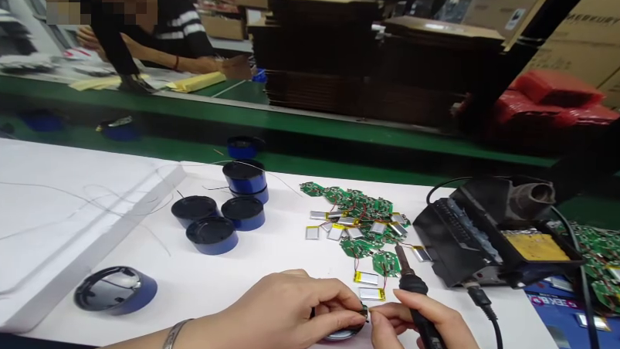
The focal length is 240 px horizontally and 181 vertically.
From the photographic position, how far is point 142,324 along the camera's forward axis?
0.732 feet

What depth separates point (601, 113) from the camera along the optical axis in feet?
2.020

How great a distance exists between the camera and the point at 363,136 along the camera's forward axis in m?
0.724

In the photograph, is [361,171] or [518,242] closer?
[518,242]

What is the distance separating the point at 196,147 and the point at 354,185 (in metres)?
0.444

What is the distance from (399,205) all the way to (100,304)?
0.426 m

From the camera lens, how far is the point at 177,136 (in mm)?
646

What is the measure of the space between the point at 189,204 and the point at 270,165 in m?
0.276

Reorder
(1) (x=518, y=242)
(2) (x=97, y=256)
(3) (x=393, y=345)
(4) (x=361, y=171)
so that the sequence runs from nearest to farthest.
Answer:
1. (3) (x=393, y=345)
2. (1) (x=518, y=242)
3. (2) (x=97, y=256)
4. (4) (x=361, y=171)

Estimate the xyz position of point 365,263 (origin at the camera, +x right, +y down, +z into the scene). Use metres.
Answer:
(0.077, 0.162, 0.307)

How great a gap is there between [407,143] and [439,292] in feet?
1.751

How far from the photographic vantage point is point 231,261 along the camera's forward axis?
304mm

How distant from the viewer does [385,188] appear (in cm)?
43.8

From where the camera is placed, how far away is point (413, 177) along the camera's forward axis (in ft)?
2.153

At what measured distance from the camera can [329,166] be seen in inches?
24.99

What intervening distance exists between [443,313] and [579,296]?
30.3 cm

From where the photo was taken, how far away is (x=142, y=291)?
0.239 metres

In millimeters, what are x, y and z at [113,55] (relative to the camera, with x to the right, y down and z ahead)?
(-521, -403, 769)

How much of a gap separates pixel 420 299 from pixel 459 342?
0.127 feet

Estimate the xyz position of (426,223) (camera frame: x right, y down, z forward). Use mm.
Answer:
(187, 104, 372)

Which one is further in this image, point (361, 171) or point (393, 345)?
point (361, 171)

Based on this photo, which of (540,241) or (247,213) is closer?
(540,241)

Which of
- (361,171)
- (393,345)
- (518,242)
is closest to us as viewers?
(393,345)
